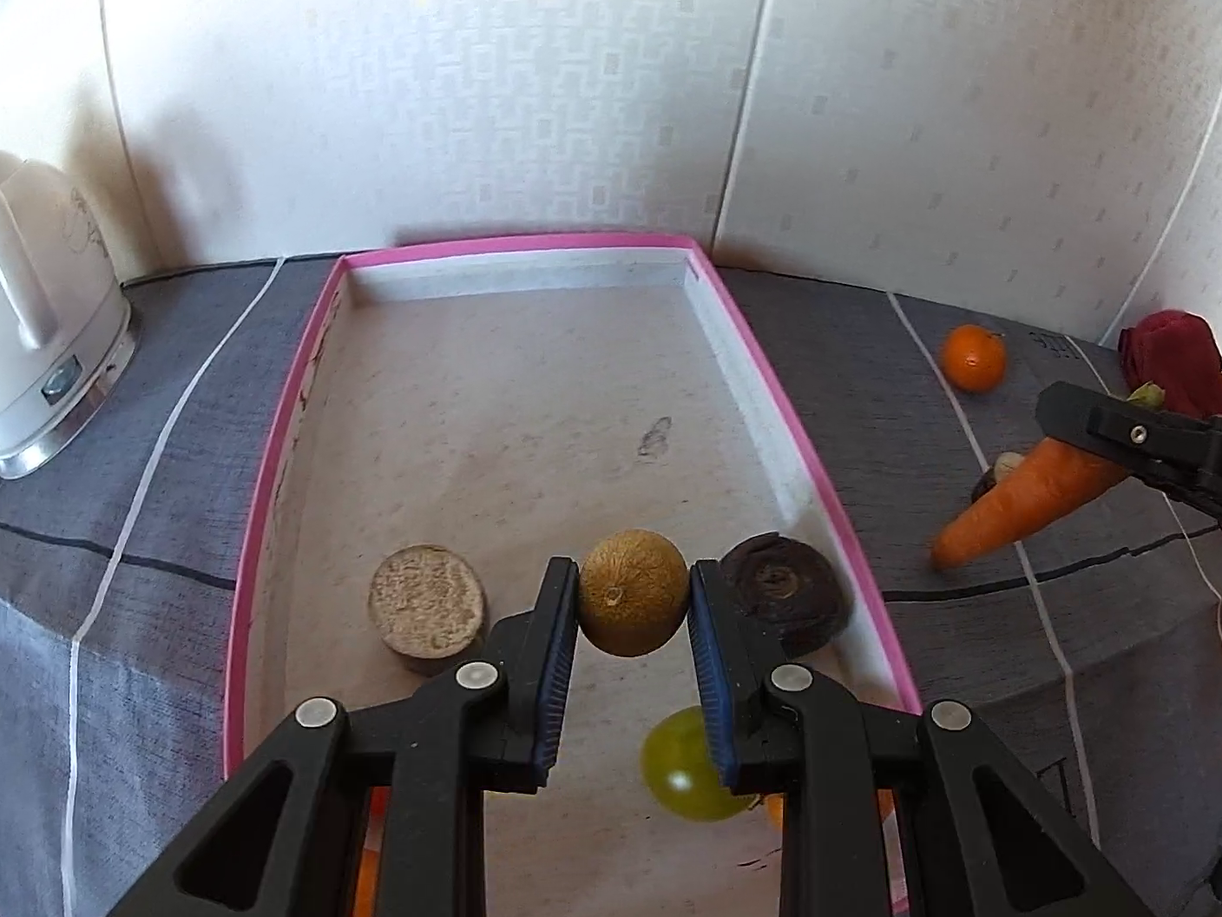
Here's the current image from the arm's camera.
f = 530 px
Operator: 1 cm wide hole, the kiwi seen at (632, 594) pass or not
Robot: no
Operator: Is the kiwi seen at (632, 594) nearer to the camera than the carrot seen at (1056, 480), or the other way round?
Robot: kiwi
